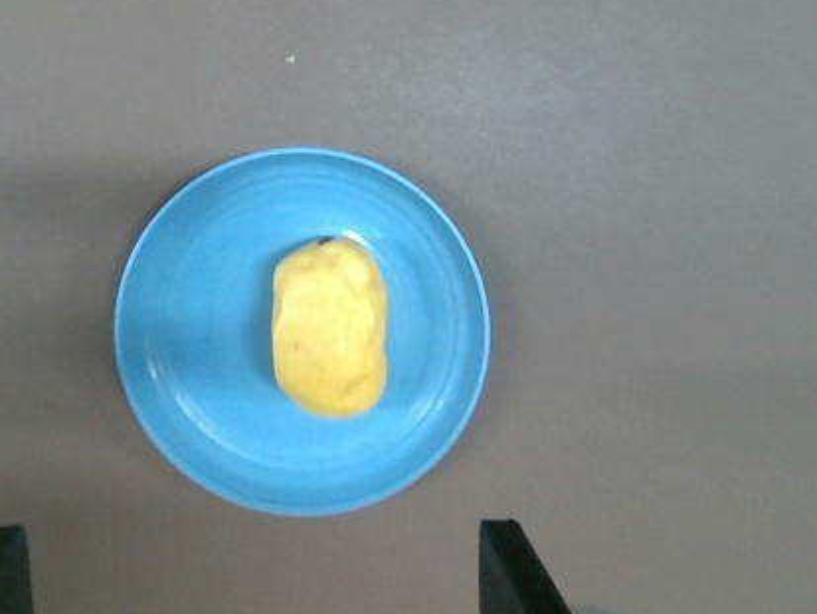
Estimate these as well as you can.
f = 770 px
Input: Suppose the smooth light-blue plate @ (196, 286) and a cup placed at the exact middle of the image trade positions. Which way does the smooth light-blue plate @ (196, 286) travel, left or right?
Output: Right.
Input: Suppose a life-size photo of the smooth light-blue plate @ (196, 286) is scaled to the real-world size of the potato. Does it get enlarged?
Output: No.
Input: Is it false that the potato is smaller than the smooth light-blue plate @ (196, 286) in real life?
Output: No.
